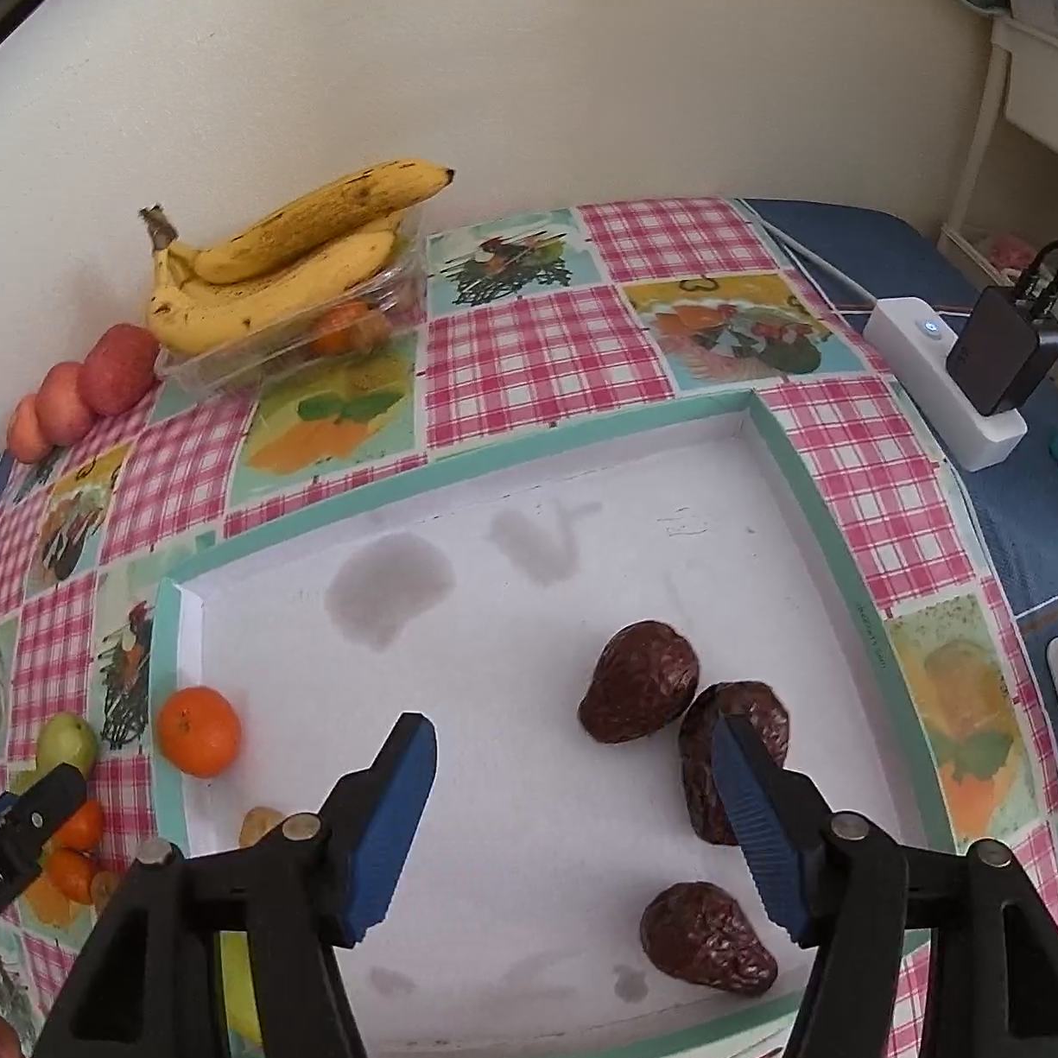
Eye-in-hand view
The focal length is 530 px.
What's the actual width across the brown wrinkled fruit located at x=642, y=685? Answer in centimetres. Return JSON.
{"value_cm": 3.3}
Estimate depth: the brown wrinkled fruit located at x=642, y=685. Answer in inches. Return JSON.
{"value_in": 6.4}
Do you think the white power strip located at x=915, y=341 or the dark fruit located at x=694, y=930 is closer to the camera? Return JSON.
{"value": "dark fruit"}
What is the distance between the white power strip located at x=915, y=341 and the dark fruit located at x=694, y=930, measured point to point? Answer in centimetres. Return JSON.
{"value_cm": 30.8}
